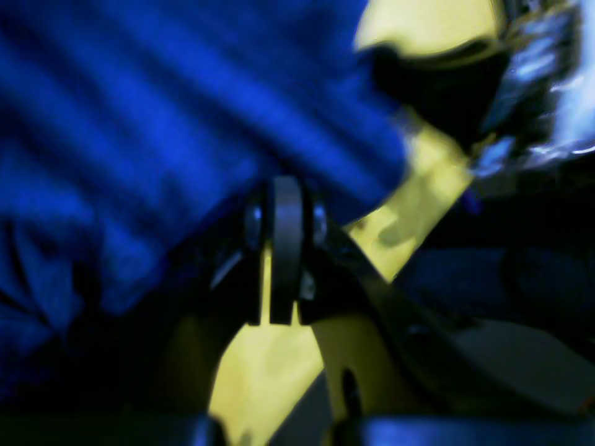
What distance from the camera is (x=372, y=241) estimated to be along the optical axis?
0.242m

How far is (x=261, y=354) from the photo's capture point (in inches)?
6.65

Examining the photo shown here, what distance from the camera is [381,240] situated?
0.249 m

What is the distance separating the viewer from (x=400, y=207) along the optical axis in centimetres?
26.7

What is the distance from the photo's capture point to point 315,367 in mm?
192
